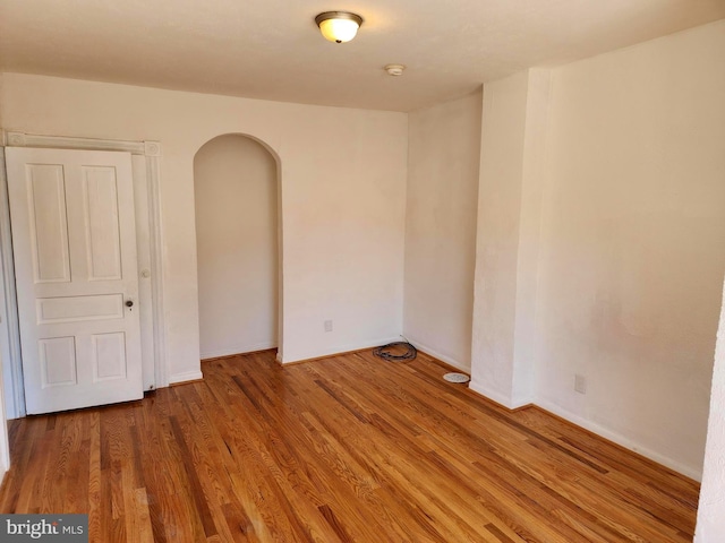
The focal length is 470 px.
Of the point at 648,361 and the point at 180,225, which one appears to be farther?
the point at 180,225

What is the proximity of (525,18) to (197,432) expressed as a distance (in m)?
3.22

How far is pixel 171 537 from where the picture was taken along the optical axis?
2.23 metres

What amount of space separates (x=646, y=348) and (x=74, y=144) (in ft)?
13.8

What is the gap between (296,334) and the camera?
15.3 feet

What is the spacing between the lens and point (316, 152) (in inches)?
178

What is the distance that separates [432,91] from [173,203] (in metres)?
2.35

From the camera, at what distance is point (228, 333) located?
4871 millimetres

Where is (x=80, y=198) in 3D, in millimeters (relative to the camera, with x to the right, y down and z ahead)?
(-2080, -540, 3469)

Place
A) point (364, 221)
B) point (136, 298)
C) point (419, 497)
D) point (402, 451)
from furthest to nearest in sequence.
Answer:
1. point (364, 221)
2. point (136, 298)
3. point (402, 451)
4. point (419, 497)

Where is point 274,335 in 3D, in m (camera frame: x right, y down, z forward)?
(-0.96, 0.70, 5.13)

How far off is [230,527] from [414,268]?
325 cm

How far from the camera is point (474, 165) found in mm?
4121

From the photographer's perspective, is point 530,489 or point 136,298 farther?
point 136,298

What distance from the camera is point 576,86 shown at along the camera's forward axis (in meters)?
3.20

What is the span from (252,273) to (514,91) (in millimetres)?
3045

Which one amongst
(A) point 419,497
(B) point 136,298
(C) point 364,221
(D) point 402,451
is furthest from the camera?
(C) point 364,221

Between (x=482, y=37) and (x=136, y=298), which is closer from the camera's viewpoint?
(x=482, y=37)

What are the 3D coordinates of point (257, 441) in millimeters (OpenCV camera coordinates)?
(-702, 1142, 3143)

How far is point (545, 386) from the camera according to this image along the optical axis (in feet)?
11.8

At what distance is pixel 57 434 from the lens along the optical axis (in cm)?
320

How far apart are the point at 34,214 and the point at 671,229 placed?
13.7 ft

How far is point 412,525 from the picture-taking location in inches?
91.8
